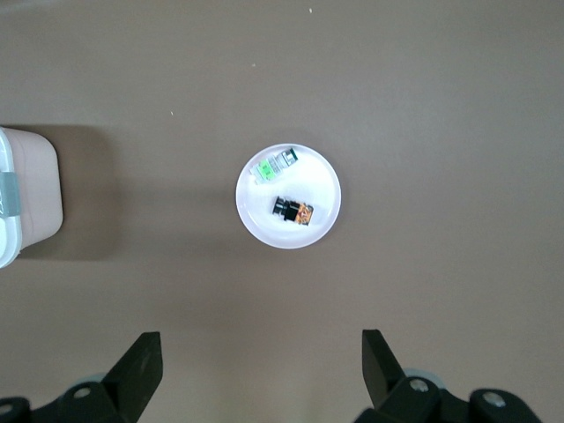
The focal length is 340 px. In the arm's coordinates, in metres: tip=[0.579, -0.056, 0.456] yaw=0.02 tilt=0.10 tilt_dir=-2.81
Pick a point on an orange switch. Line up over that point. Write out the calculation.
Orange switch: at (293, 211)
Going straight down, the gripper lands at: (298, 210)
Offset right in the image ≈ -0.010 m
Offset up in the image ≈ -0.002 m
Image right, in the arm's axes = (cos(yaw), sin(yaw)) = (cos(0.02), sin(0.02)) = (1.000, 0.020)
Image up, in the arm's axes = (-sin(yaw), cos(yaw)) = (-0.020, 1.000)
Move = offset right · image right + offset up · image up = -0.010 · (1.000, 0.020) + (-0.002) · (-0.020, 1.000) = (-0.010, -0.002) m
New position = tip + move = (0.579, -0.056) + (-0.010, -0.002) = (0.569, -0.058) m
Length of the move = √((-0.010)² + (-0.002)²) = 0.010 m
Lined up already (within 0.02 m)? 0.010 < 0.02, so yes
